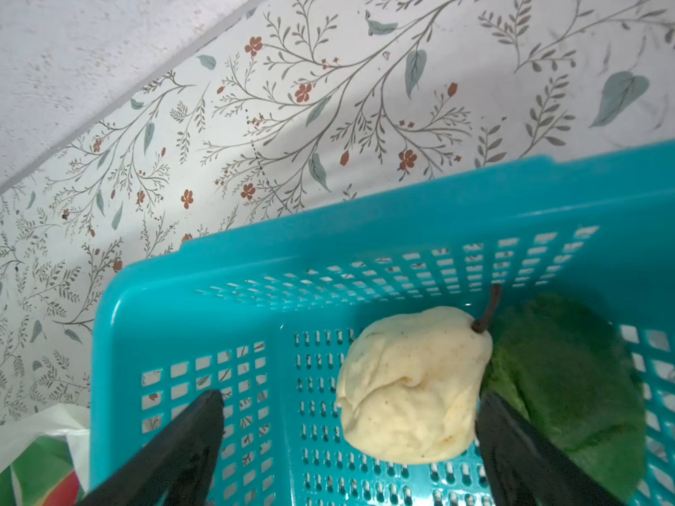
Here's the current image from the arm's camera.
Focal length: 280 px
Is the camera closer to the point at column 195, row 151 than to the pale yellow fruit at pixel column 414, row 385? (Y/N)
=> N.
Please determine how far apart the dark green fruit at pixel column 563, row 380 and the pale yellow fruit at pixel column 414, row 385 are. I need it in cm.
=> ~5.5 cm.
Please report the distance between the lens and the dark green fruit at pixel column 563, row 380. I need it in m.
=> ~0.102 m.
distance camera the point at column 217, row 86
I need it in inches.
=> ~10.8 in.
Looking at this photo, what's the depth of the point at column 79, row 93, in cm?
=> ~36.3 cm.
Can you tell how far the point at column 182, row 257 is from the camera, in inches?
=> ~5.0 in.
